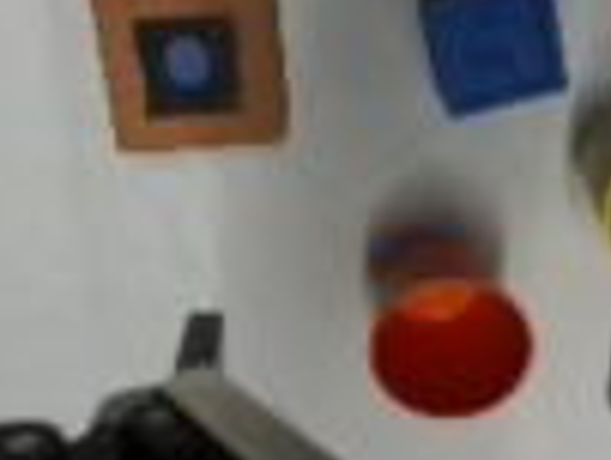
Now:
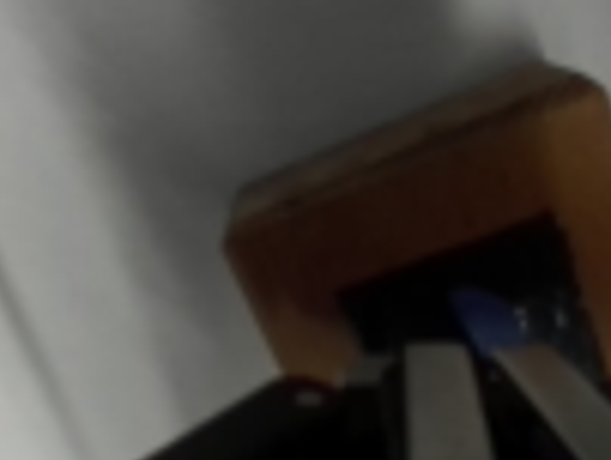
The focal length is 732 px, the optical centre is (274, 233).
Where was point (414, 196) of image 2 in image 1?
out of view
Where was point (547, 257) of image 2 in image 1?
[225, 33]
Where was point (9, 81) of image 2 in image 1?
out of view
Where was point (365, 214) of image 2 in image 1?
out of view
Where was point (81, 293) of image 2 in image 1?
out of view
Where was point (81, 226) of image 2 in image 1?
out of view
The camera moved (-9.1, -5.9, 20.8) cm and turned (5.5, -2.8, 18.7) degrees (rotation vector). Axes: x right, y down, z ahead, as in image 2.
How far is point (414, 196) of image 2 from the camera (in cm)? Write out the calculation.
Same point in image 1: out of view, so can't triangulate
Estimated depth ≈ 15.9 cm
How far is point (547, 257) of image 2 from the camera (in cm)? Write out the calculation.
Same point in image 1: (225, 33)
Lens distortion: small
With the camera's turn undone = (225, 33) rotated by (-5.5, 2.8, -18.7) degrees = (212, 126)
Parallax in x = 212 − 547 = -335 px
Pixels from centre = 212 − 274 = -62 px
Depth = (focal length × move right − pixels from centre × move ahead) / parallax = (732 × (-9.1) − (-62) × 20.8) / (-335) = (-6661.2 − (-1289.6)) / (-335) = -5371.6 / (-335) = 16.0 cm
